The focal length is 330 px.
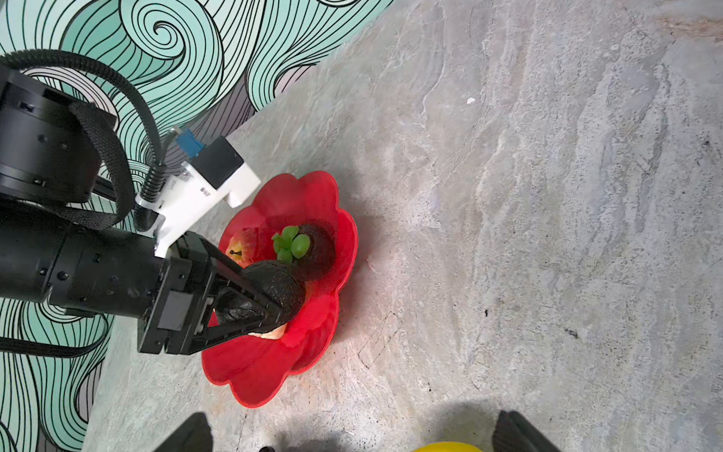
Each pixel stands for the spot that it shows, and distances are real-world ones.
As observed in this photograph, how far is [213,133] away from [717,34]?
2.462ft

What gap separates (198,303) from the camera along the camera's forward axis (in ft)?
0.756

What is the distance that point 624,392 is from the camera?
0.691ft

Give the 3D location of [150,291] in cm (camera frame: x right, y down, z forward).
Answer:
(-14.7, 4.3, 22.7)

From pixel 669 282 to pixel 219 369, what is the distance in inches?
16.13

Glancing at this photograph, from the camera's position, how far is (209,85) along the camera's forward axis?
0.640 metres

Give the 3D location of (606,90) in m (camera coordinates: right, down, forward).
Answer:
(0.203, -0.105, 0.290)

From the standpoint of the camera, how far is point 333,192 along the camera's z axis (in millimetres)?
365

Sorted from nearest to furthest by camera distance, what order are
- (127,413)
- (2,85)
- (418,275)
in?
1. (2,85)
2. (418,275)
3. (127,413)

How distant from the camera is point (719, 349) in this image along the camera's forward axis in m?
0.195

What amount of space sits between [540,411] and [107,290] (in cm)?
30.1

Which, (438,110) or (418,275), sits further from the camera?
(438,110)

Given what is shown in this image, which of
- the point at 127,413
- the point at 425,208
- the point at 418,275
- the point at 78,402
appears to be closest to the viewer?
the point at 418,275

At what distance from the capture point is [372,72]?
487mm

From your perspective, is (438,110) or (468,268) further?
(438,110)

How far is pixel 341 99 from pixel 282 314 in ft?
1.101

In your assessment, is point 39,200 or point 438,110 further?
point 438,110

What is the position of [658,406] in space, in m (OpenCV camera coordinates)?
(0.176, 0.101, 0.200)

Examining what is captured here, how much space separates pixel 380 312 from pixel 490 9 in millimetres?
347

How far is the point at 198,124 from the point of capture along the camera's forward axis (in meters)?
0.705

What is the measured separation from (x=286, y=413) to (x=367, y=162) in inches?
11.29

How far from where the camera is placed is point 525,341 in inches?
9.90

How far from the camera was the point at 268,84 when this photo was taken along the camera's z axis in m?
0.649
